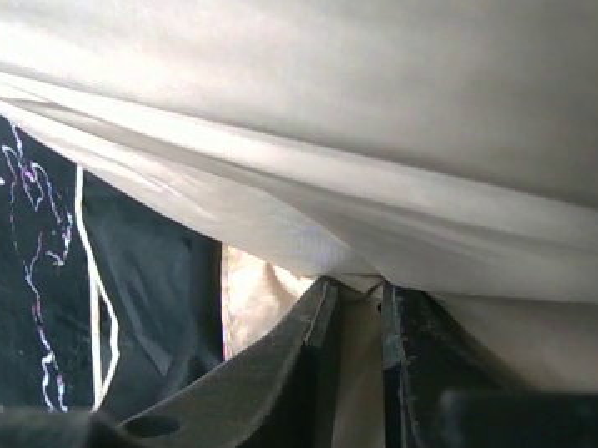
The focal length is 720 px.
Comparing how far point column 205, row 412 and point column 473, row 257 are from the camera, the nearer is point column 205, row 412.
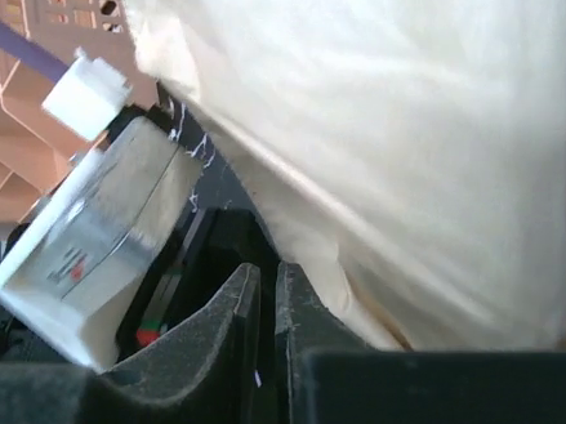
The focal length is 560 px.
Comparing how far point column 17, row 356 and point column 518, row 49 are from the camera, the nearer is point column 518, row 49.
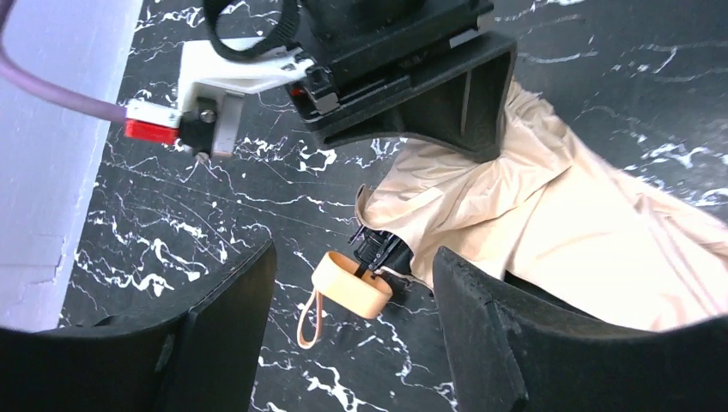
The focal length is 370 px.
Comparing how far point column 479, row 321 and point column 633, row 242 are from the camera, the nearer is point column 479, row 321.
